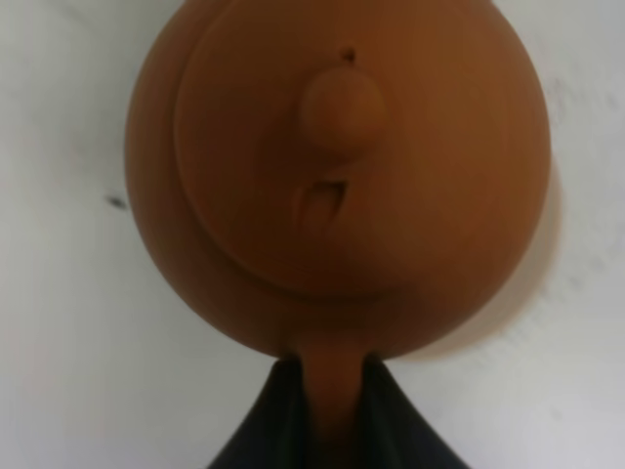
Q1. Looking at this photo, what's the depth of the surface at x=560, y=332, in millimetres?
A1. Approximately 226 mm.

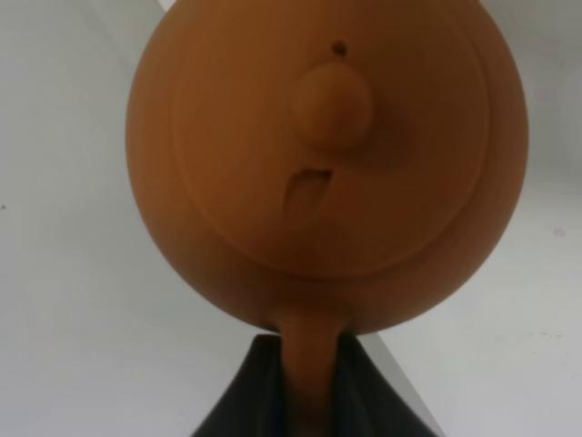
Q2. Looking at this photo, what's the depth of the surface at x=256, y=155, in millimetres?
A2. Approximately 100 mm.

